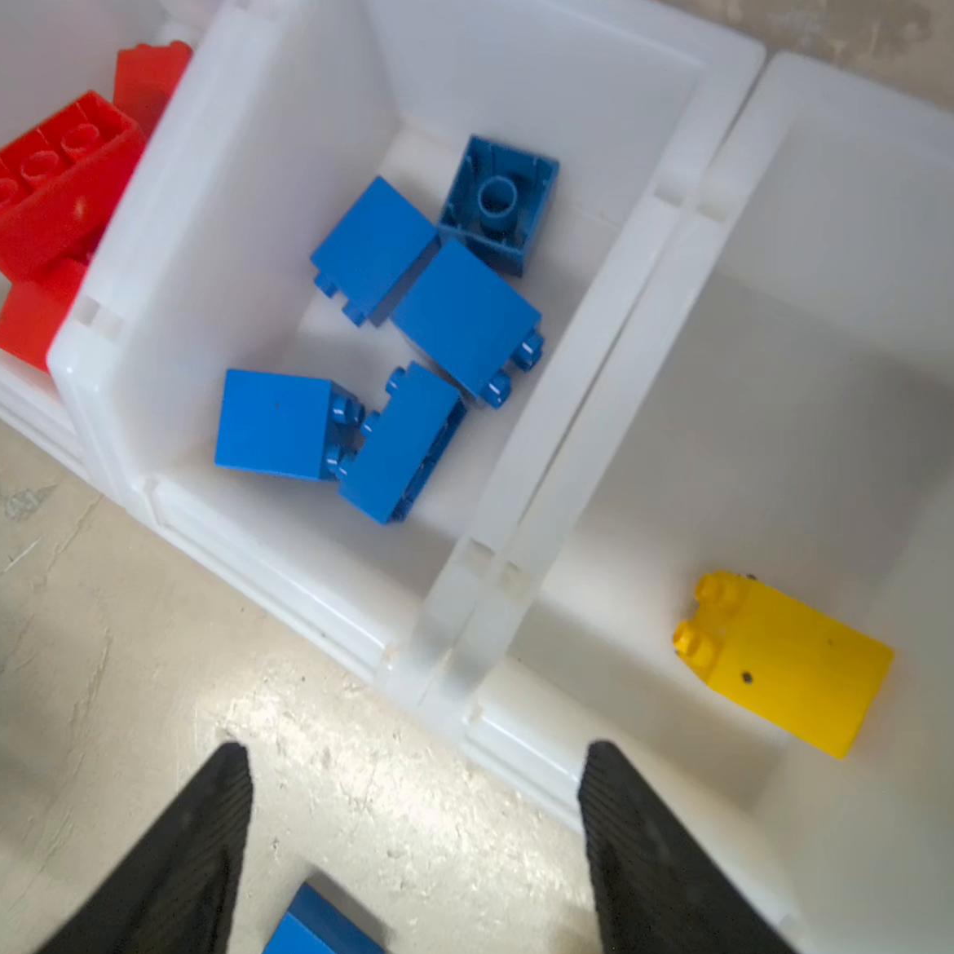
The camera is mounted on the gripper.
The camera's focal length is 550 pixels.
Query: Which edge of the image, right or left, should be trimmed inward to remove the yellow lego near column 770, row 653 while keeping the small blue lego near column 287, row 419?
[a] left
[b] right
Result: [b]
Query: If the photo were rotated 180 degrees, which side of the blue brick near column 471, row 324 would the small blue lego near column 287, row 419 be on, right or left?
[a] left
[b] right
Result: [b]
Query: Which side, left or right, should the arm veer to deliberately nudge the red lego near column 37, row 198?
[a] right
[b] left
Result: [b]
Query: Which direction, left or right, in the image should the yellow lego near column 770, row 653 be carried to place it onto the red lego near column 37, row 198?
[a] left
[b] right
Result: [a]
